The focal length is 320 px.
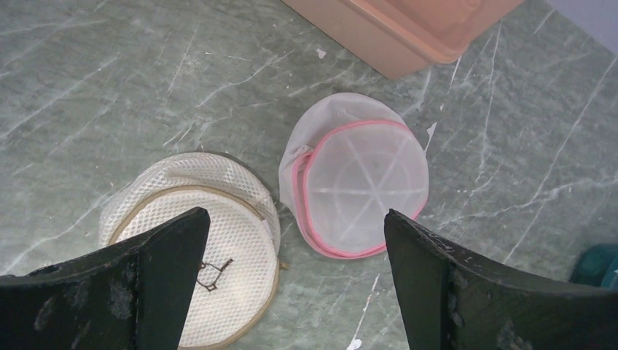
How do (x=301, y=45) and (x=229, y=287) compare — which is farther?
(x=301, y=45)

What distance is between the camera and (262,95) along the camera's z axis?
362mm

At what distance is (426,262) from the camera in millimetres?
96

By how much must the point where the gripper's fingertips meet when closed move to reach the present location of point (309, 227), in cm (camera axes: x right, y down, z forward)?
(0.7, 3.6, 18.5)

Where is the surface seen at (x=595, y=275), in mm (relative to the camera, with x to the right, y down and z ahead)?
(416, 143, 451)

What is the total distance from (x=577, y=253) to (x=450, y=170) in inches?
10.31

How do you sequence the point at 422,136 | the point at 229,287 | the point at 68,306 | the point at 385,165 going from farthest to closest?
1. the point at 422,136
2. the point at 385,165
3. the point at 229,287
4. the point at 68,306

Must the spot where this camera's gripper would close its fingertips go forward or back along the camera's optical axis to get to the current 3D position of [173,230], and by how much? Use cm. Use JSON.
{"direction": "back", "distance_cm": 3.8}

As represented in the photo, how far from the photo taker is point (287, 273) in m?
0.360

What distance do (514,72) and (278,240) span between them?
42.5 centimetres

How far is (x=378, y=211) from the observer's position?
346 mm

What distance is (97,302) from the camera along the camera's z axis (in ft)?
0.234

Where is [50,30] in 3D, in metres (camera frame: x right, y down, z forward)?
(-0.256, -0.145, 0.309)

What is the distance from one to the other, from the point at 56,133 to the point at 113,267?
30.9 cm

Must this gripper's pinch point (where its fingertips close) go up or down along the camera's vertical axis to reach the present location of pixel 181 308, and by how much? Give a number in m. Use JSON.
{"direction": "down", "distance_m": 0.033}

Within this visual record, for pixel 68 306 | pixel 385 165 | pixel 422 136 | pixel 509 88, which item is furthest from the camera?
pixel 509 88

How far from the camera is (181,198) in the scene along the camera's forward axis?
29.8 centimetres

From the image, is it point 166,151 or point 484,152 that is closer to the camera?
point 166,151

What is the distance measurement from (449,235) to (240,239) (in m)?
0.278

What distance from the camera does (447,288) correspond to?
8.2 centimetres

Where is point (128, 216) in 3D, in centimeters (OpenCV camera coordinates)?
(-16.3, 3.5, 28.3)

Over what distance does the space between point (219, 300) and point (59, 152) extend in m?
0.215

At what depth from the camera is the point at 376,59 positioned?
369 millimetres

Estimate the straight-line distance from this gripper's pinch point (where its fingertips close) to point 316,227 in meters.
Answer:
0.192

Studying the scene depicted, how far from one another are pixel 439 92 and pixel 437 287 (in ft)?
1.297

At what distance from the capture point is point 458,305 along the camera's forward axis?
76 millimetres

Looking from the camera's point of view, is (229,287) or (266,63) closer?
(229,287)
